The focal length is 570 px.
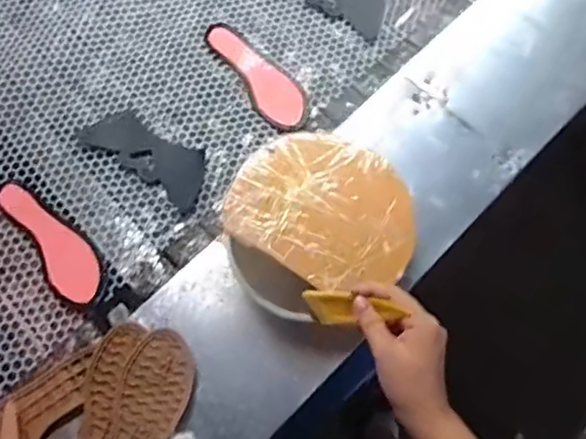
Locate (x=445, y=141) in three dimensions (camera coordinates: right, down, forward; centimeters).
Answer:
(22.8, -11.8, 84.8)

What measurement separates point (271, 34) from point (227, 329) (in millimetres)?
499

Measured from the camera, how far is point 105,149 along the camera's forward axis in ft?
2.82

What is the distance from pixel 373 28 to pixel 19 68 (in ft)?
1.93

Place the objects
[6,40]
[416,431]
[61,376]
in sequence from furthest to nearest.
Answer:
1. [6,40]
2. [61,376]
3. [416,431]

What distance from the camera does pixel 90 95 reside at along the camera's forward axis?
2.913ft

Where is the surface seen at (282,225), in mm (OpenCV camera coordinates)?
(-13, 6, 724)

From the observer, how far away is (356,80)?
0.90 metres

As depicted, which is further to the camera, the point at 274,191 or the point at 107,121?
the point at 107,121

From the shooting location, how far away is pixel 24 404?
70.1 cm

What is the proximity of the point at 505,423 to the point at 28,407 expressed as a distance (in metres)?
1.09

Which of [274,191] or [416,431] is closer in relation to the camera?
[416,431]

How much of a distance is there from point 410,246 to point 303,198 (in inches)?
5.76

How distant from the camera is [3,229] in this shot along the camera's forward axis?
2.693 feet

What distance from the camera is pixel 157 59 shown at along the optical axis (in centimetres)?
91.2

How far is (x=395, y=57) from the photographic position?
2.984 ft

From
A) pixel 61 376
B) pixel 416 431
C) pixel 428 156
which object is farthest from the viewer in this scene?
pixel 428 156

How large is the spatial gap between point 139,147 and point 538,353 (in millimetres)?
1075

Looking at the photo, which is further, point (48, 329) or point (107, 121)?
point (107, 121)

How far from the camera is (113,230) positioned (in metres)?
0.82

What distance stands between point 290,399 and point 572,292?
99.6 cm

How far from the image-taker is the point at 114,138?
86.4 cm

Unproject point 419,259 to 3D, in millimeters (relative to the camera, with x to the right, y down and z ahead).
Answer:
(173, 53, 788)
